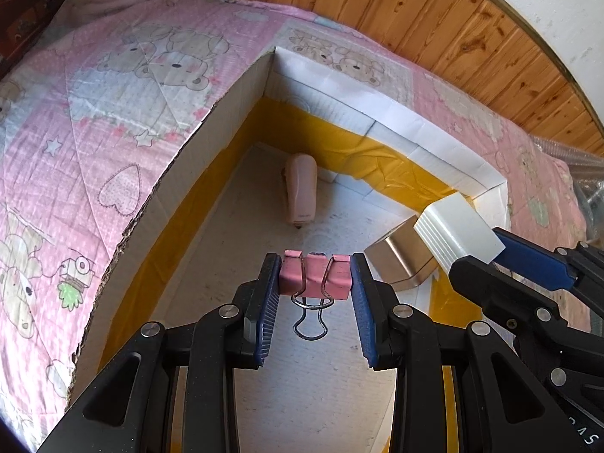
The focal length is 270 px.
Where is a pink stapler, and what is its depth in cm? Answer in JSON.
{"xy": [301, 193], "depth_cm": 22.1}
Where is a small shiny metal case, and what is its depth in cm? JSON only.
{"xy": [396, 261], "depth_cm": 21.2}
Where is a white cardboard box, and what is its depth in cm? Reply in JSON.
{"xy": [384, 127], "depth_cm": 19.2}
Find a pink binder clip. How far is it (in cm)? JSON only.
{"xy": [315, 280], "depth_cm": 11.1}
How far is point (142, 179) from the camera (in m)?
0.213
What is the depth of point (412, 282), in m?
0.205
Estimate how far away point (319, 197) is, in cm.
26.0
